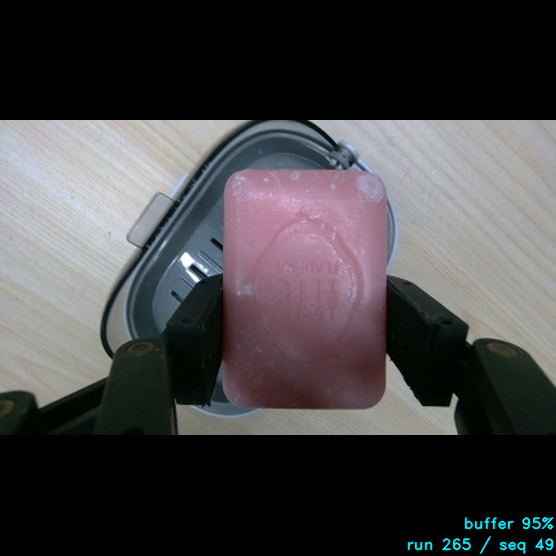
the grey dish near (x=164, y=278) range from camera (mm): 138
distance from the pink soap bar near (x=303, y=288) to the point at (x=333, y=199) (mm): 27
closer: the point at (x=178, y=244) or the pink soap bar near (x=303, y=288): pink soap bar near (x=303, y=288)
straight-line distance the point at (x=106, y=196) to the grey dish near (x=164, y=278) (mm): 60
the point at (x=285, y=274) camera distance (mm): 82
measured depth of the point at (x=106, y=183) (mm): 152
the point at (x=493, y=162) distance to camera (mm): 161
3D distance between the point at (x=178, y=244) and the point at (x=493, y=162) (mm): 178
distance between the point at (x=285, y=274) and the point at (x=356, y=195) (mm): 30
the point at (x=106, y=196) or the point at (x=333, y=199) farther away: point at (x=106, y=196)
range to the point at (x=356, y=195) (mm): 81
